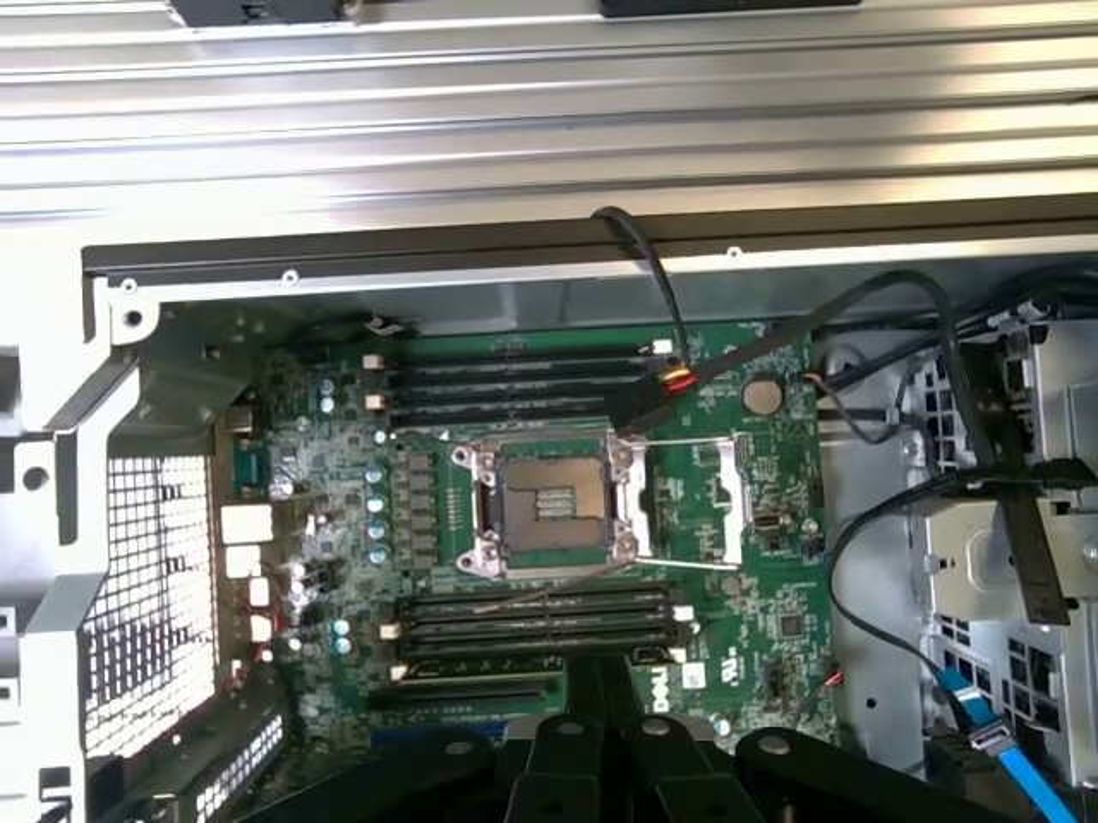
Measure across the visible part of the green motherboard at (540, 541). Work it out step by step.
Real size ≈ 28.2 cm
Edges: (288, 551), (821, 532)
Size in pixels = √((821 − 288)² + (551 − 532)²) = 533 px
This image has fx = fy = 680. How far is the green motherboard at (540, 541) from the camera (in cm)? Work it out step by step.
Depth = focal length × real size ÷ size in pixels = 680 × 28.2 ÷ 533 = 36.0 cm
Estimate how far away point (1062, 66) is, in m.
0.387
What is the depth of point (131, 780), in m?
0.232
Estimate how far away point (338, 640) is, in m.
0.345
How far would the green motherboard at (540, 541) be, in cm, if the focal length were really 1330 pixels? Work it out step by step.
Depth = focal length × real size ÷ size in pixels = 1330 × 28.2 ÷ 533 = 70.4 cm
